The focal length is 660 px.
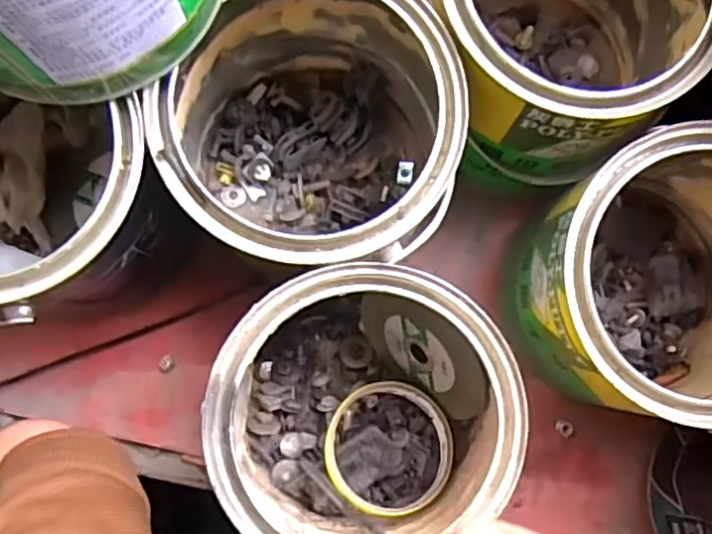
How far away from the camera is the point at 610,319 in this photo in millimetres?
479

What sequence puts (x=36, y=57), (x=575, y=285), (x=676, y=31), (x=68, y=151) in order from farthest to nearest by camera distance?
1. (x=68, y=151)
2. (x=676, y=31)
3. (x=575, y=285)
4. (x=36, y=57)

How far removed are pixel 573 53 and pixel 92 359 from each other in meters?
0.420

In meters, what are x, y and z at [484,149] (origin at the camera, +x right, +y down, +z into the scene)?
(0.082, -0.074, 0.421)

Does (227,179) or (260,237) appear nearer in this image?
(260,237)

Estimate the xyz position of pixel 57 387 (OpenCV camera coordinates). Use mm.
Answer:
(-215, 88, 479)

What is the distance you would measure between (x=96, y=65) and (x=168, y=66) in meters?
0.042

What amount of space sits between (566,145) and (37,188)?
33.1 cm

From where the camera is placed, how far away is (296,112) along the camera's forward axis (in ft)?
1.577

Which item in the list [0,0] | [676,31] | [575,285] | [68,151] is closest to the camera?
[0,0]

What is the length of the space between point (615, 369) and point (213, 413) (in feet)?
0.687

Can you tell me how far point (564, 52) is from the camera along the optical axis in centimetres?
49.4

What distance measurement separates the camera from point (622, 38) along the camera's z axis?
485mm

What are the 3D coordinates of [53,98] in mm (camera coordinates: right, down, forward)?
(-145, -80, 332)

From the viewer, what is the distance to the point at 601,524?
0.469 m

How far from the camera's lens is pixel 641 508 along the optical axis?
1.516 ft

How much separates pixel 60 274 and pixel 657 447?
409 millimetres

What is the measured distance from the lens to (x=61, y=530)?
0.313 m

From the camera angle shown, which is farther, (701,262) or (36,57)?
(701,262)

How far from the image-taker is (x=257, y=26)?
0.420 meters

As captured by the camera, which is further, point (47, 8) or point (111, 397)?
point (111, 397)

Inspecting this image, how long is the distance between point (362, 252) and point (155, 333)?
21.0 centimetres

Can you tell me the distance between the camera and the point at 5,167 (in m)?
0.442
